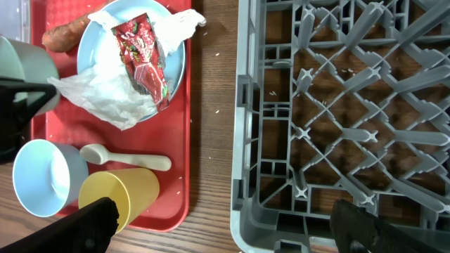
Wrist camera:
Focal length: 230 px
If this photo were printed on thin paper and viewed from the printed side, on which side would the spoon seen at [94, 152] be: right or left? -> Left.
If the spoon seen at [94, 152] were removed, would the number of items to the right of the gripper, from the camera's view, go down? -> No.
